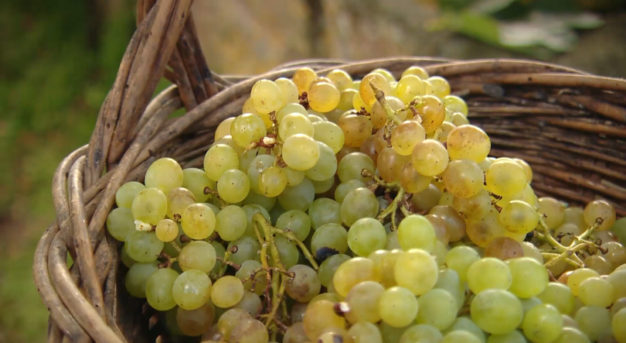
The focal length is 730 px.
Q: What depth would a depth sensor at the camera report for the green grape at pixel (496, 311)?
A: 24.5 centimetres
Q: Length of the straight line joining the single grape at pixel (161, 289) and the green grape at pixel (496, 311)?
A: 12.4 centimetres
Q: How far away from the viewer does the single grape at pixel (161, 289) sit?
A: 27.9 centimetres
Q: How far is the spot at (470, 142) away from the spot at (73, 218)?
A: 15.3 centimetres
Q: Determine whether the spot at (470, 142) is positioned at a distance of less than 20 centimetres from the camera.
A: Nope
Q: In terms of distance to the camera, which is greater: the spot at (73, 218) or the spot at (226, 100)?
A: The spot at (226, 100)
